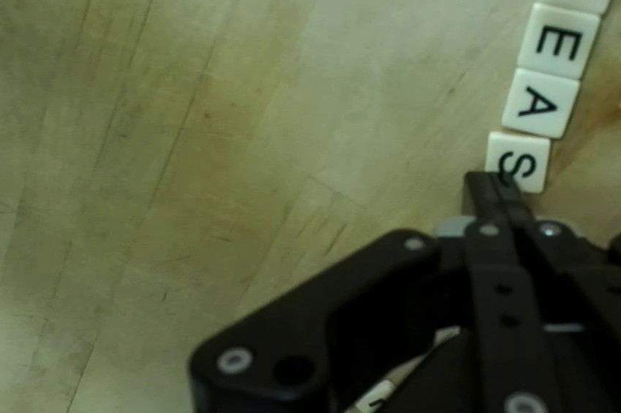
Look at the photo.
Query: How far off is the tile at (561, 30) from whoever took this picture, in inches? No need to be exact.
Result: 6 inches
